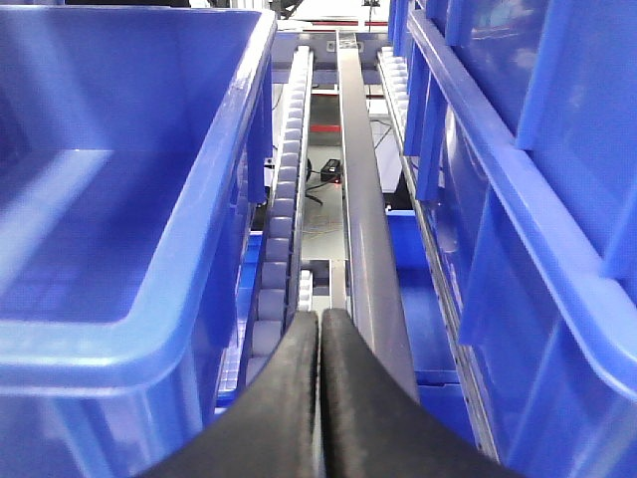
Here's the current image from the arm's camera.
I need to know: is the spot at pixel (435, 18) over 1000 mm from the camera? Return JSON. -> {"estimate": false}
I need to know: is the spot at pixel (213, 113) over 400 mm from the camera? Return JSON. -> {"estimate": true}
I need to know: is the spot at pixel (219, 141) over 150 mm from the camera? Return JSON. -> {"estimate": true}
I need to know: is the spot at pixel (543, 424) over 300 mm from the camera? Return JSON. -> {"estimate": false}
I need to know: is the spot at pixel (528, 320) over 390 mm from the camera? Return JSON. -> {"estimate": false}
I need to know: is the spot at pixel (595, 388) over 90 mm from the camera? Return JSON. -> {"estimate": true}
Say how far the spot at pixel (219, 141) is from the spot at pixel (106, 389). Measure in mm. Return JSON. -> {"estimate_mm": 154}
